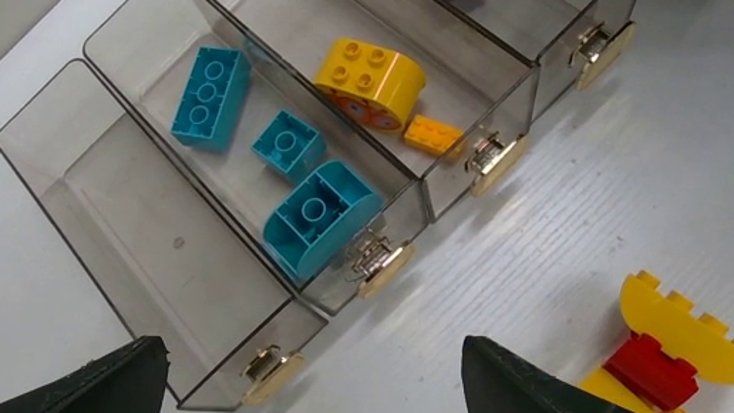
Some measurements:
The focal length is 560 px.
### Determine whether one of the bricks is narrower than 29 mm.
no

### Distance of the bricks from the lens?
354 mm

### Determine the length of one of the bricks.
69 mm

